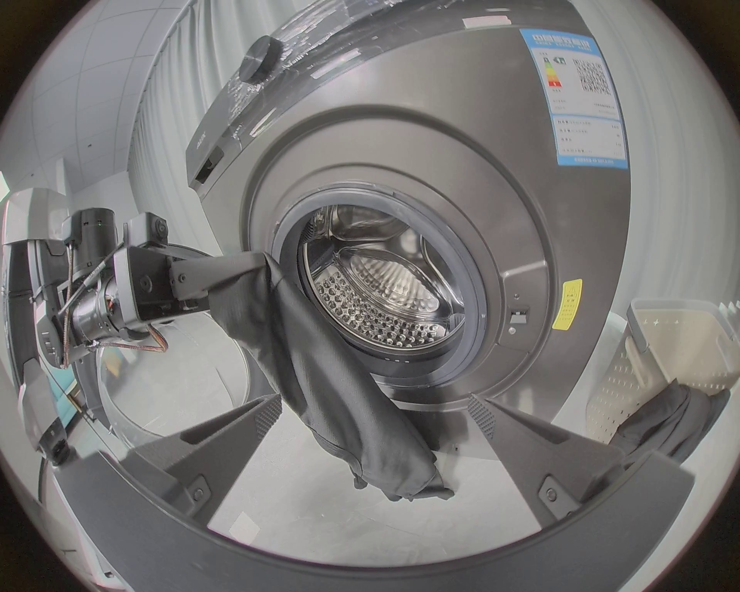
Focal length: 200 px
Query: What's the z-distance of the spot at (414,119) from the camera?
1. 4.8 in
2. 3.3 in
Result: 1
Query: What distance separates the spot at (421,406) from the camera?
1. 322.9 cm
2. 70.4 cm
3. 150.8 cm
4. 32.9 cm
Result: 4
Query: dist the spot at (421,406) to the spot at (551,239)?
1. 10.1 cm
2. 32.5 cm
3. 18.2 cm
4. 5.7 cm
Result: 2
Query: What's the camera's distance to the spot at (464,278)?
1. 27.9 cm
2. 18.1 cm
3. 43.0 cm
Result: 2
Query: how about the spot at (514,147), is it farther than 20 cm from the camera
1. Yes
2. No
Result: 2
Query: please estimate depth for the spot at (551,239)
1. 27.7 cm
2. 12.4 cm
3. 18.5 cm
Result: 2
